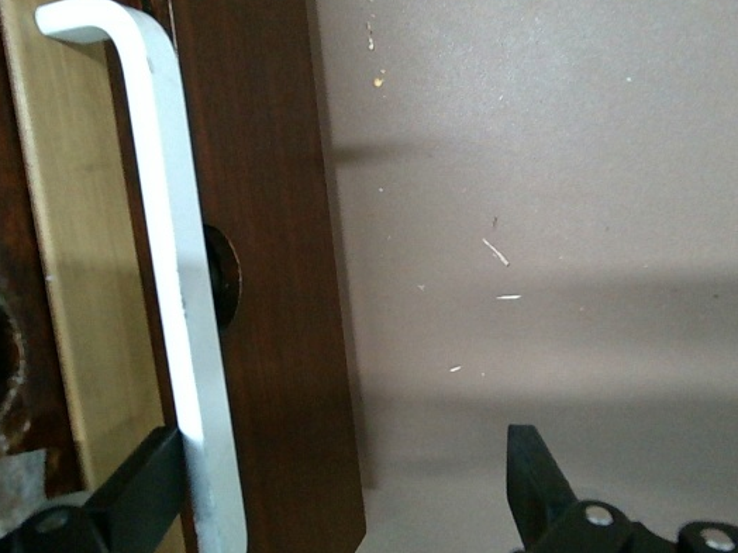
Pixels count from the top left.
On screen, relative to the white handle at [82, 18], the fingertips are lower.
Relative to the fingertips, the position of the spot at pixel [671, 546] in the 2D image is lower.
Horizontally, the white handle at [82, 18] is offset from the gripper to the left.
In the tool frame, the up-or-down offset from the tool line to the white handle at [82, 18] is 12 cm up.
